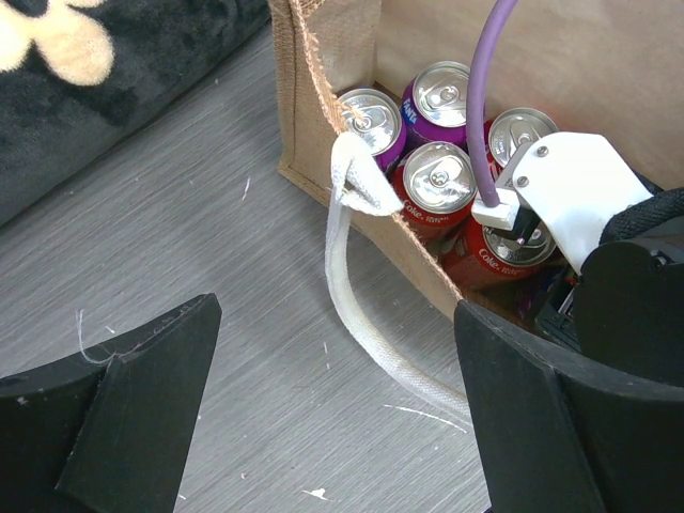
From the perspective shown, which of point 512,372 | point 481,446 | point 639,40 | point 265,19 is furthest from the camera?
point 265,19

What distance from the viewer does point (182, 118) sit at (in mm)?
428

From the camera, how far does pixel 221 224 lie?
0.411 meters

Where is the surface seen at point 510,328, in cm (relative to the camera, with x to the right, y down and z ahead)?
(4.6, 1.9, 11.4)

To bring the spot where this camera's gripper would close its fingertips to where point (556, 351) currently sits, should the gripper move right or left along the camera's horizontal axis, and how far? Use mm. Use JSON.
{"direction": "right", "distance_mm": 52}

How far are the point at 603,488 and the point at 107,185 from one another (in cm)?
45.9

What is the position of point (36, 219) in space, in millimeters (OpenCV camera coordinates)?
(-303, -39, 411)

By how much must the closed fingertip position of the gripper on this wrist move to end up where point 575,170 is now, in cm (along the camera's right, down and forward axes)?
(11.6, -6.0, 5.3)

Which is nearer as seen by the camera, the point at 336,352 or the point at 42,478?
the point at 42,478

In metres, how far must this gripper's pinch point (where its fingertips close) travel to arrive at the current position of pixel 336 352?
0.254

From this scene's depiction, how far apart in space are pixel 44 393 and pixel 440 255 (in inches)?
13.78

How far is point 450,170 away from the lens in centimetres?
29.9

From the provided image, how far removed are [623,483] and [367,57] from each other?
0.293 metres

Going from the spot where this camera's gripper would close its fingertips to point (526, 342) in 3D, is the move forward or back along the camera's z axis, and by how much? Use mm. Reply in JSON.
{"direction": "back", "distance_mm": 47}

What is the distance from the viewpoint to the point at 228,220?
412 millimetres

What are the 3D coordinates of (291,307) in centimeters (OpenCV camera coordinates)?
(-4.9, 4.6, 39.9)

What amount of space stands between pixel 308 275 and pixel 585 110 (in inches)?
10.52

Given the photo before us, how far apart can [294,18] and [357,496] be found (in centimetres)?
37.4

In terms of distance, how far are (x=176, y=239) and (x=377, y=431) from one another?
0.264 meters

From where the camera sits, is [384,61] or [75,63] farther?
[384,61]

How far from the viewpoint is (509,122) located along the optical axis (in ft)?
1.004

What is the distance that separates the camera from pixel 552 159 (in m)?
0.209

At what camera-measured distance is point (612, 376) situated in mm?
82

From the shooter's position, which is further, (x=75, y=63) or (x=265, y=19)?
(x=265, y=19)

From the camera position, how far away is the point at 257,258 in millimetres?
406

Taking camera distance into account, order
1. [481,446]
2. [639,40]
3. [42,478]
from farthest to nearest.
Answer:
[639,40] > [481,446] > [42,478]

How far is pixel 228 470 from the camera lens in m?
0.377
